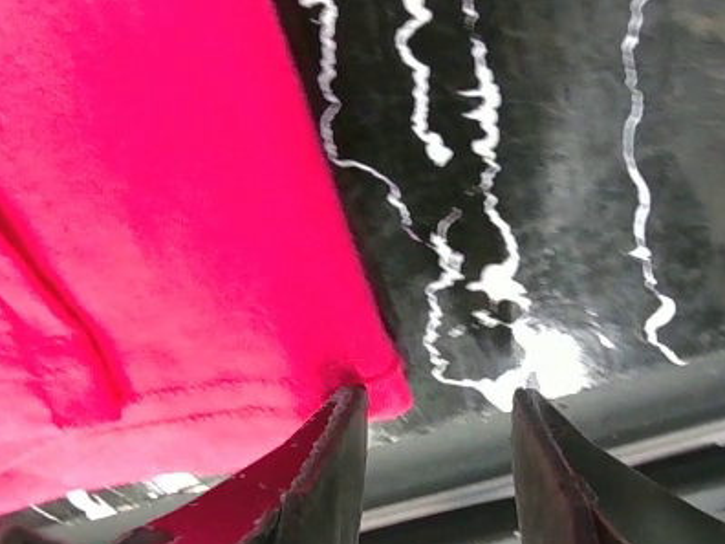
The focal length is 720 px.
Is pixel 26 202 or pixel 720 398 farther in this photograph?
pixel 720 398

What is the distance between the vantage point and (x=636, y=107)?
124mm

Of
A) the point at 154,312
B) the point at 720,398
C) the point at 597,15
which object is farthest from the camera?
the point at 720,398

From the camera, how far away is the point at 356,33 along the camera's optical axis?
0.120 meters

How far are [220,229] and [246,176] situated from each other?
0.037ft

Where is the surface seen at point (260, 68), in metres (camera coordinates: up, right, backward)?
(0.033, -0.016, -0.121)

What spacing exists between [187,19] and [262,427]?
0.082 m

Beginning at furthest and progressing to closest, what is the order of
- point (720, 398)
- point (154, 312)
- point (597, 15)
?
point (720, 398) > point (154, 312) > point (597, 15)

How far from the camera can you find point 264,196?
13.2 cm

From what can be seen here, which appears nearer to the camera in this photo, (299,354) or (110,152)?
(110,152)

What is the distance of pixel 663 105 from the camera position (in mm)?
124

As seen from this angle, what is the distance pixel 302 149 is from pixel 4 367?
7.1 cm

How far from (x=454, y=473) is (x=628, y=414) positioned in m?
0.049

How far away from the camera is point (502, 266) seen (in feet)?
0.465

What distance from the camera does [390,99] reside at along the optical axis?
125 mm

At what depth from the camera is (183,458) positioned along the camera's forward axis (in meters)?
0.159

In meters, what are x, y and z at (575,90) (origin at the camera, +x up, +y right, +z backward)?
(0.031, 0.037, -0.123)

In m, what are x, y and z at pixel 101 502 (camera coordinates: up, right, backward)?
(-0.056, -0.063, -0.177)

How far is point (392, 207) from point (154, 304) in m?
0.049

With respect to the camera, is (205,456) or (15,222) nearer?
(15,222)

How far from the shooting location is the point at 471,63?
121 mm

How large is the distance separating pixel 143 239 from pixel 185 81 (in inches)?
1.19

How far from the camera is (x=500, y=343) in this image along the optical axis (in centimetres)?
15.1
